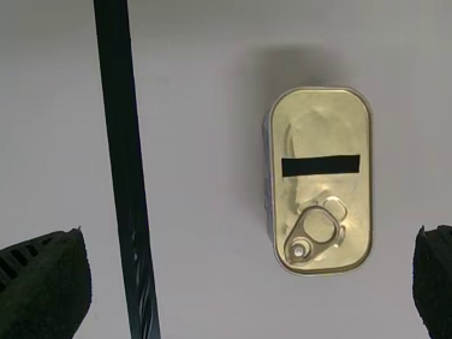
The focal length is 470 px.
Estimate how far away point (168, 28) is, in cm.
27.4
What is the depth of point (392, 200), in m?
0.312
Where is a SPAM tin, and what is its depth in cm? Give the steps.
Pixel: (320, 135)
Edge pixels: (318, 88), (320, 273)
Size in the image = √((320 − 318)² + (273 − 88)²) = 185 px
Actual size ≈ 10.0 cm
Distance = focal length × actual size / size in the image = 470 × 10.0 / 185 = 25.4 cm
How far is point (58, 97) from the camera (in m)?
0.269
